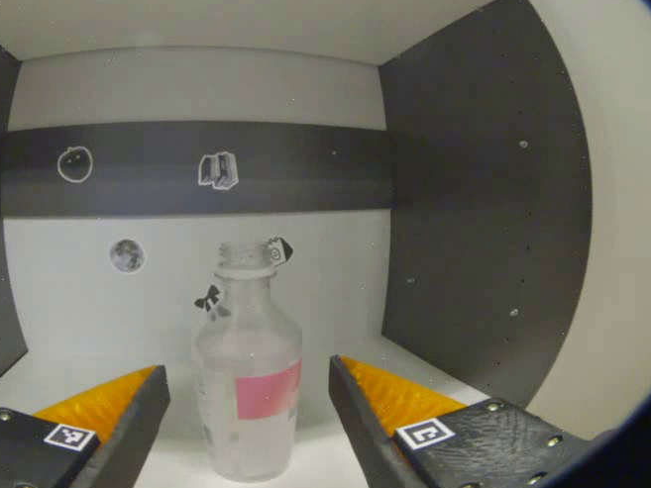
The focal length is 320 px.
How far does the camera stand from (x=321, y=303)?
0.404 metres

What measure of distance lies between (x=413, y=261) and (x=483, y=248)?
0.115 m

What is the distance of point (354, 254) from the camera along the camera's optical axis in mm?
416

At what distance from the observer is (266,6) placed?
0.235m

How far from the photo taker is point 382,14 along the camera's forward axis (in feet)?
0.867

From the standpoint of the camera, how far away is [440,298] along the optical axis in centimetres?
35.1

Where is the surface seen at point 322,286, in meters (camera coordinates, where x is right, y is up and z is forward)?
(-0.002, -0.061, 0.401)

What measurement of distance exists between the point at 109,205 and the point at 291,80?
27.8 centimetres

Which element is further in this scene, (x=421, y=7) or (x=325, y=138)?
(x=325, y=138)

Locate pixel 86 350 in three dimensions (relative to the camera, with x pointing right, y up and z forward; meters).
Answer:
(-0.265, -0.159, 0.276)

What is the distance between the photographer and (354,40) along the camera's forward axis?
12.73 inches

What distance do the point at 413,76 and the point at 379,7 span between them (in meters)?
0.111

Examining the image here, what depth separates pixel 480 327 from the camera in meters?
0.293

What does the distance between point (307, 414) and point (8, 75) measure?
535 millimetres

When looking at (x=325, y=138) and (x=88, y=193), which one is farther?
(x=325, y=138)

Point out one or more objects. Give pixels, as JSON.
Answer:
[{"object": "dark band", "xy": [197, 169]}]

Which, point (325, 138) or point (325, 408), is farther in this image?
point (325, 138)

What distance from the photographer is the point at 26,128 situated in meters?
0.206
